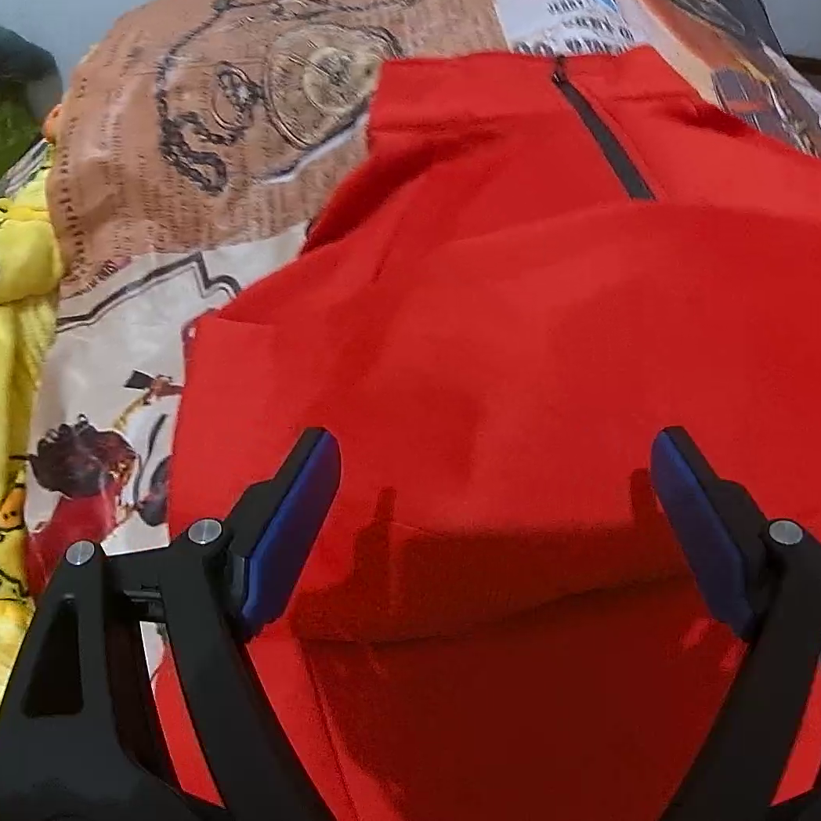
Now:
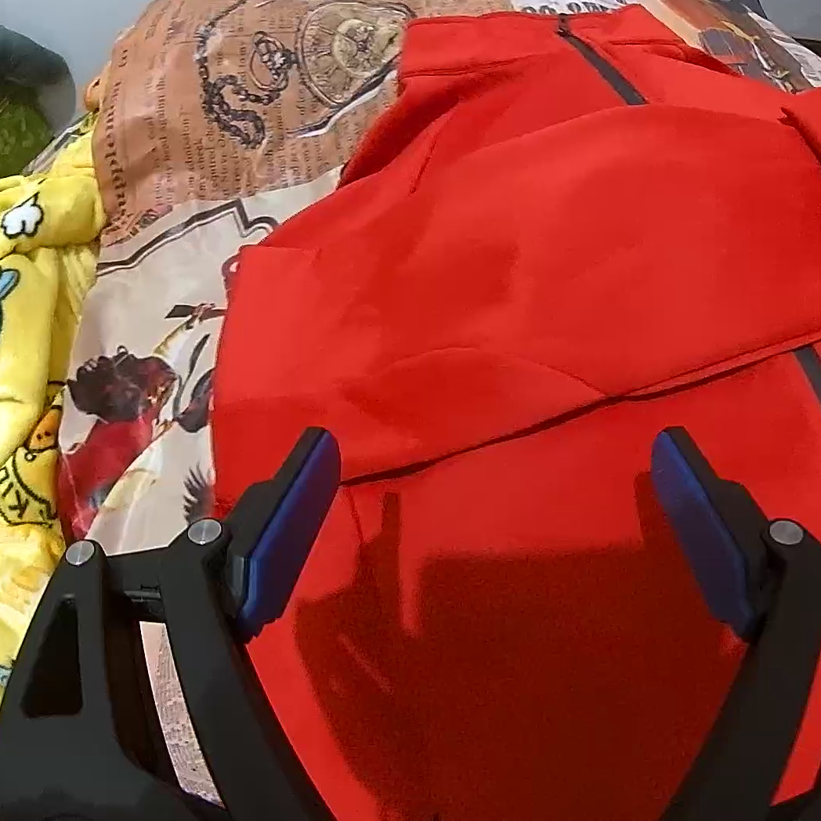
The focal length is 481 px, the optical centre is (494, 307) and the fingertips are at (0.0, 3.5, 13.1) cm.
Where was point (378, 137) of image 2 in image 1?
[345, 200]
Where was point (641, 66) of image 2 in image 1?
[644, 132]
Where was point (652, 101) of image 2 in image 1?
[654, 187]
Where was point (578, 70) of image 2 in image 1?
[571, 135]
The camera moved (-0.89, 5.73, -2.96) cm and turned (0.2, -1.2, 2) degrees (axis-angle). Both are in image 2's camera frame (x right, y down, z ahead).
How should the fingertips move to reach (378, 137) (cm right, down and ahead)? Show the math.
Match in image 1: (345, 200)
Lens distortion: too large to triangulate
Depth by eye ≈ 31.9 cm
Right of the camera ≈ -8.2 cm
Down from the camera ≈ -12.1 cm
Offset = (right, down, depth) - fingertips = (-8.2, -12.1, 31.9) - (0.0, 3.5, 13.1) = (-8.2, -15.6, 18.8) cm
Would the fingertips close on that exact spot? no
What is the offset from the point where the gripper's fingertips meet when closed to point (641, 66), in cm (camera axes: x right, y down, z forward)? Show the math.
Match in image 1: (644, 132)
Lens distortion: too large to triangulate
Depth by eye ≈ 26.2 cm
Right of the camera ≈ 9.1 cm
Down from the camera ≈ -15.0 cm
Offset = (right, down, depth) - fingertips = (9.1, -15.0, 26.2) - (0.0, 3.5, 13.1) = (9.1, -18.5, 13.1) cm
Would the fingertips close on that exact spot? no
